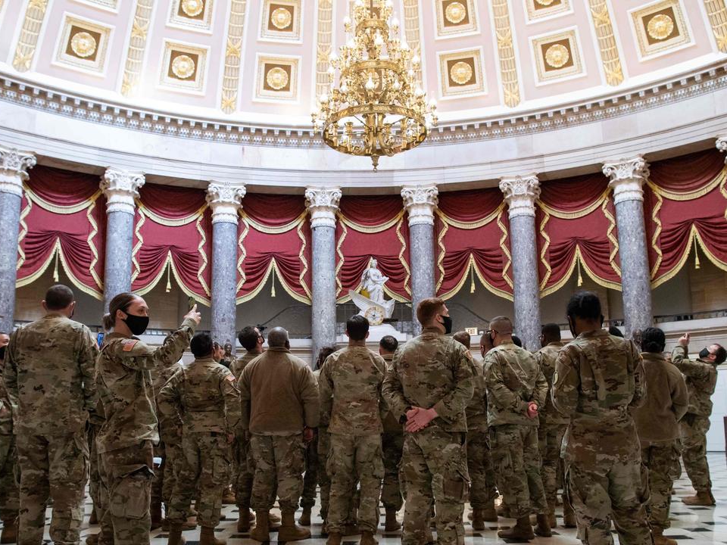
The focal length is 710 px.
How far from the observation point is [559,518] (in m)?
6.68

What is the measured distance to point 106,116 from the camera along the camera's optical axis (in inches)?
661

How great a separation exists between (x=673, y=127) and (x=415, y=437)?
45.2ft

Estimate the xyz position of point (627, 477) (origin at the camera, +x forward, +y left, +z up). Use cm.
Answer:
(406, -150, -117)

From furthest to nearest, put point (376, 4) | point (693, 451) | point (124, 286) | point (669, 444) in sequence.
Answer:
point (124, 286) > point (376, 4) > point (693, 451) > point (669, 444)

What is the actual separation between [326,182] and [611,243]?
23.6ft

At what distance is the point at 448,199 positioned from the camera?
742 inches

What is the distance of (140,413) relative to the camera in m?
4.46

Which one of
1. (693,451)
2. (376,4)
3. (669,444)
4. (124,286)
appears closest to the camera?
(669,444)

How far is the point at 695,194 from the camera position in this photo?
645 inches

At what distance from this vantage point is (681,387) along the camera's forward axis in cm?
549

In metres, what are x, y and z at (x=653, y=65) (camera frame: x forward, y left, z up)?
(16.91, -6.88, 4.90)

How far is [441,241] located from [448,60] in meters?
4.77

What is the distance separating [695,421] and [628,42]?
41.2 ft

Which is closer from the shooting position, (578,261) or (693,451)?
(693,451)

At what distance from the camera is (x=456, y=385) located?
16.1 ft

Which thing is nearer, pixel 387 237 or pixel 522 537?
pixel 522 537

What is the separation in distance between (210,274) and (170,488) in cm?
1245

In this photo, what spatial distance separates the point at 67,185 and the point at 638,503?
51.8 feet

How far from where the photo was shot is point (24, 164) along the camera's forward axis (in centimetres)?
1557

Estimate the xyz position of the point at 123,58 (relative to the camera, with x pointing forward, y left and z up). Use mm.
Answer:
(17391, 5927, 5273)

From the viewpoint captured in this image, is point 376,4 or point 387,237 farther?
point 387,237

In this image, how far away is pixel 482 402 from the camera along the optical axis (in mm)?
6256
